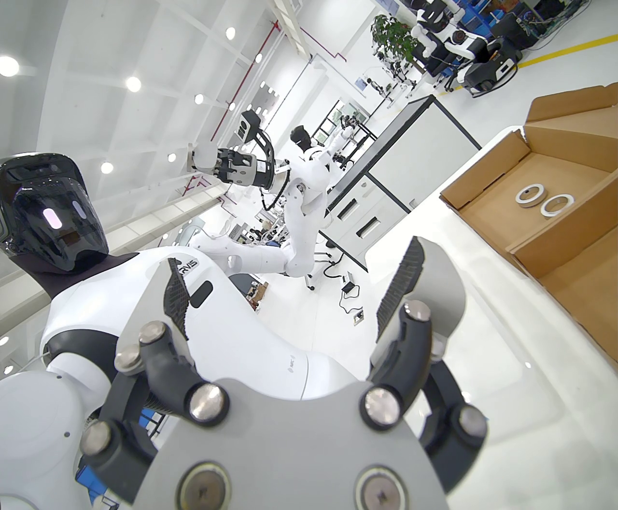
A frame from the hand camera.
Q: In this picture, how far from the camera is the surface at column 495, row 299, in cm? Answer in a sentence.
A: The distance between the lens and the surface at column 495, row 299 is 36.5 cm.
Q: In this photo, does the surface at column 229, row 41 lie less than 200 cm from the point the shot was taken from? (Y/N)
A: N.
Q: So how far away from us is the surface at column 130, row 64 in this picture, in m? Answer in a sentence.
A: From the viewpoint of this photo, the surface at column 130, row 64 is 3.101 m away.
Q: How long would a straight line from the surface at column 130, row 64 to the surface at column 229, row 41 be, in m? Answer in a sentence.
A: The Euclidean distance from the surface at column 130, row 64 to the surface at column 229, row 41 measures 1.977 m.
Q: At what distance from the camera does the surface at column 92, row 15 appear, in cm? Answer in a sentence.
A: The surface at column 92, row 15 lies at roughly 232.6 cm from the camera.
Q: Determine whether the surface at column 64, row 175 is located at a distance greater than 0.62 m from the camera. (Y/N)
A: N.
